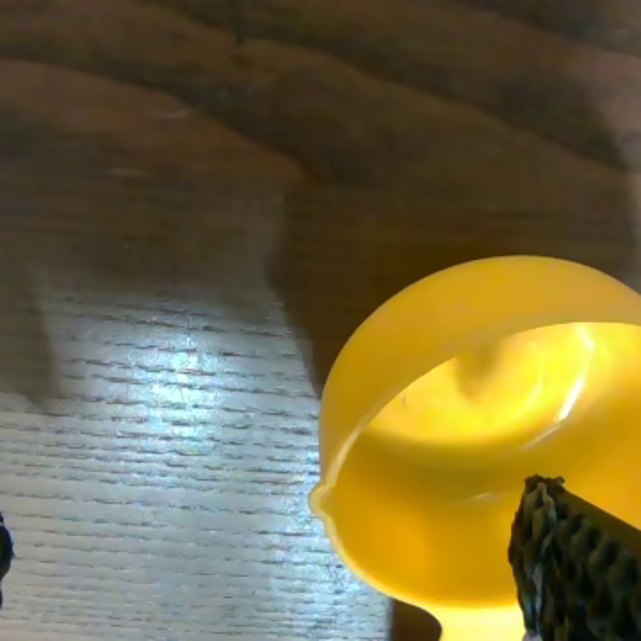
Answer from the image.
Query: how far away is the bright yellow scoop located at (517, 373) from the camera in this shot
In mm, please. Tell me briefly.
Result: Maybe 110 mm.
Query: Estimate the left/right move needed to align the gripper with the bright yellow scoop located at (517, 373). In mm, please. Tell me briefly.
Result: My estimate is 50 mm to the right.
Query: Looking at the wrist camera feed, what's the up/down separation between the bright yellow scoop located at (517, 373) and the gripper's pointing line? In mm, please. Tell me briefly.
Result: A correction of 15 mm up.
